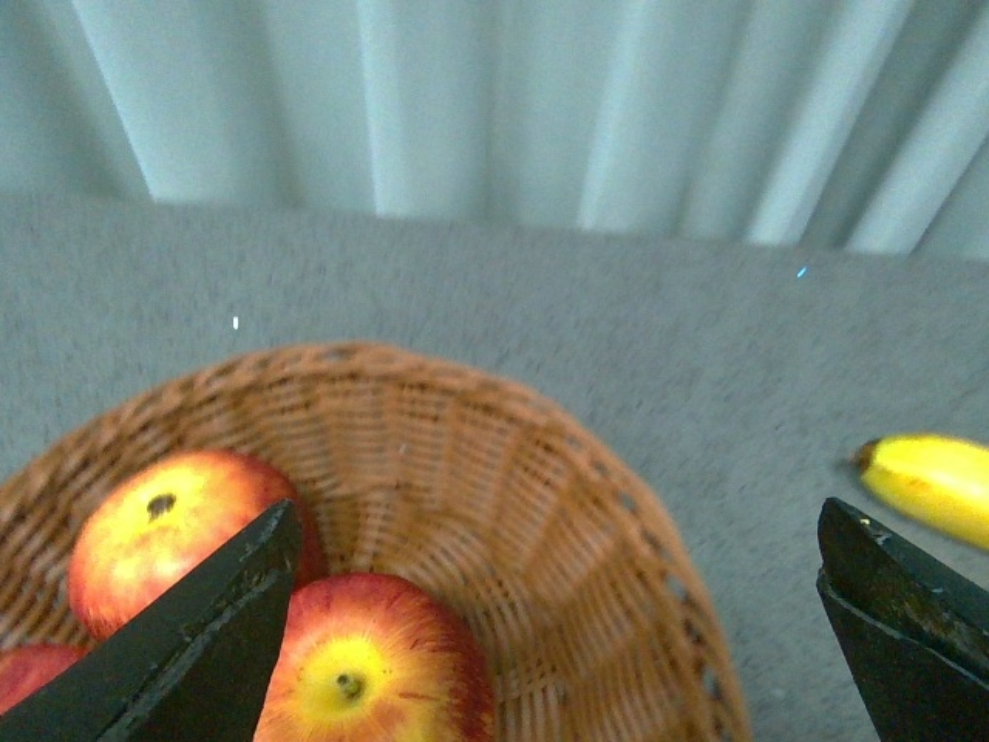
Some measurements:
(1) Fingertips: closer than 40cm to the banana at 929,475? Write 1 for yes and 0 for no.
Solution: 1
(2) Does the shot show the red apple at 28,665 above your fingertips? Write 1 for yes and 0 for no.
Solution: 0.
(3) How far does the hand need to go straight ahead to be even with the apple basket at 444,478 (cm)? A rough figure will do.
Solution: 12cm.
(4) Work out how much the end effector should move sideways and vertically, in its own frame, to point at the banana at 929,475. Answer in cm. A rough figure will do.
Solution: Right 18cm; down 10cm.
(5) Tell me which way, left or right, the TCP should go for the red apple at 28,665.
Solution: Left.
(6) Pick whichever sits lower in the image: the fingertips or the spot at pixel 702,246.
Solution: The fingertips.
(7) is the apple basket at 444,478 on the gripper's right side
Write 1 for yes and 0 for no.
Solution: 0
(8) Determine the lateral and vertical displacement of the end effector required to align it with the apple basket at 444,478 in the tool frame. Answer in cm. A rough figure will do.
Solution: Left 3cm; down 9cm.
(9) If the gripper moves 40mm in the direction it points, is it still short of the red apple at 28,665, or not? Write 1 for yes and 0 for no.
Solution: 0
